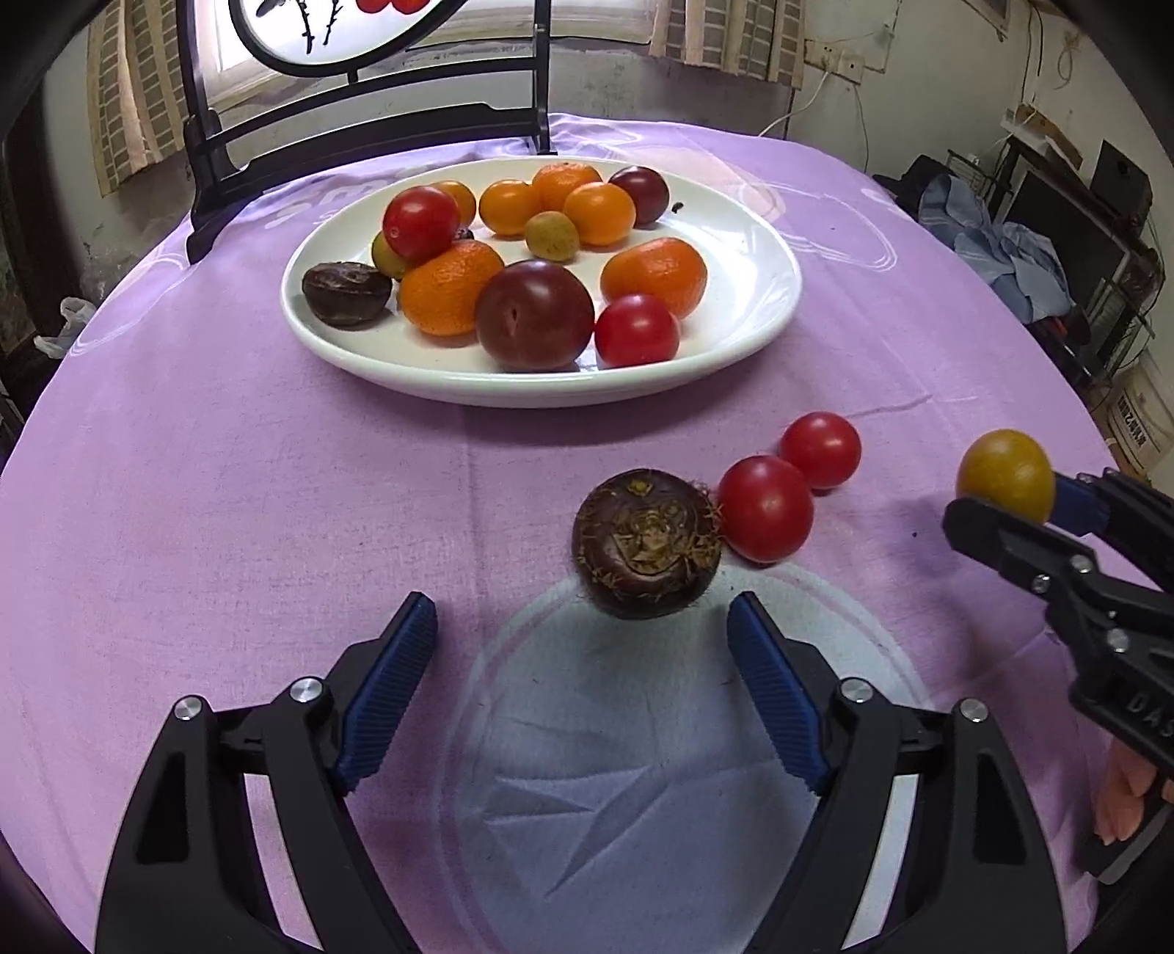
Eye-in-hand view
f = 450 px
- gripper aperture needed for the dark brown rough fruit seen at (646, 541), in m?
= 0.040
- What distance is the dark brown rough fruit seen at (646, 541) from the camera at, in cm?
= 11.2
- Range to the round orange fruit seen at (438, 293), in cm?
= 15.0
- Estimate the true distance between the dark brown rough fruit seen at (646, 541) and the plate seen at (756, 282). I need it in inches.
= 6.4
